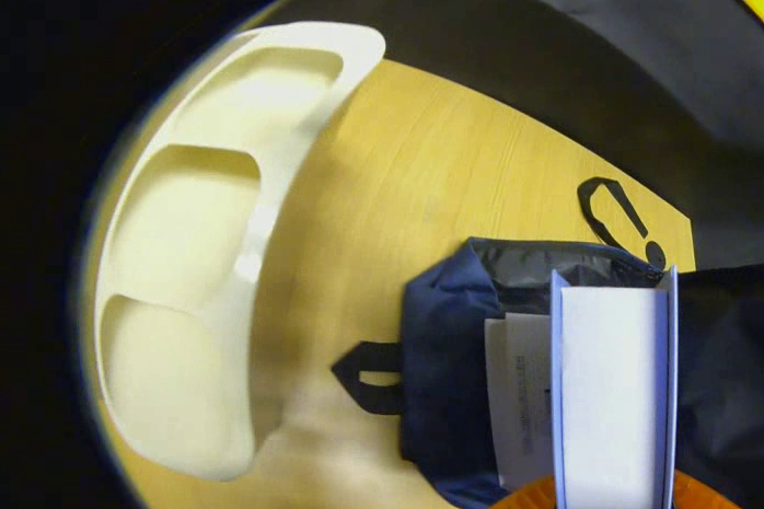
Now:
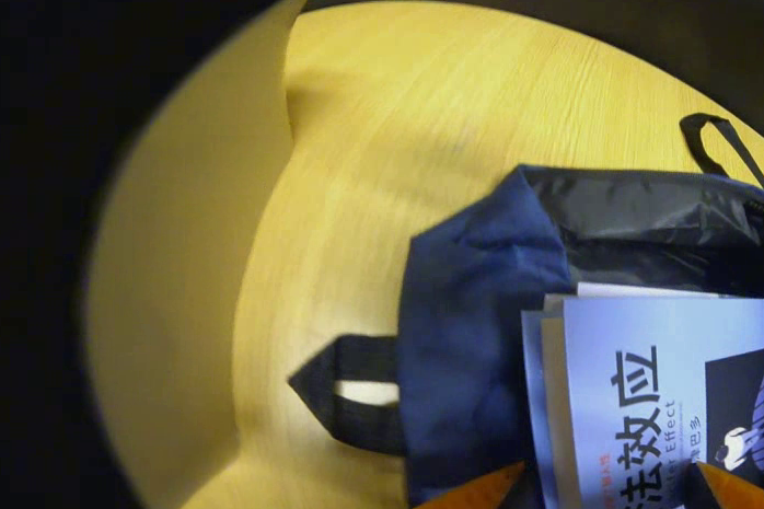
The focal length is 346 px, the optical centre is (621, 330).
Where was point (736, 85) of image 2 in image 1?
[626, 149]
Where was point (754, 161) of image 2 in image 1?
[637, 213]
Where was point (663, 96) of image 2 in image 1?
[569, 163]
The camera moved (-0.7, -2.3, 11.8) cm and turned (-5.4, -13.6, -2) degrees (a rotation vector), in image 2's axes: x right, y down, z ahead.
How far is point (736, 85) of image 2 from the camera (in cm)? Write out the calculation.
Same point in image 1: (626, 149)
Lens distortion: too large to triangulate
Depth ≈ 29.5 cm
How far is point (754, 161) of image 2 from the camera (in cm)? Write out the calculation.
Same point in image 1: (637, 213)
Lens distortion: too large to triangulate
Depth ≈ 36.2 cm
